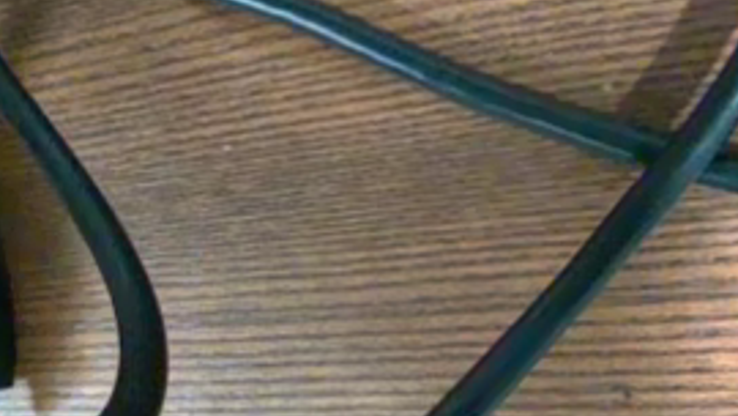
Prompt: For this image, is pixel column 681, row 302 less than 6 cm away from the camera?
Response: nope

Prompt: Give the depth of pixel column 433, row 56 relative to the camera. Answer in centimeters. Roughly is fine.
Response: 14

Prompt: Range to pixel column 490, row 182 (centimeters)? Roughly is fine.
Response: 14

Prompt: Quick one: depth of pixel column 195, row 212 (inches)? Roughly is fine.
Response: 6

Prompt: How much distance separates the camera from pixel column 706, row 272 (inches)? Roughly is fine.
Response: 5

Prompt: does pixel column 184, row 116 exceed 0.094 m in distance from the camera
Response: yep

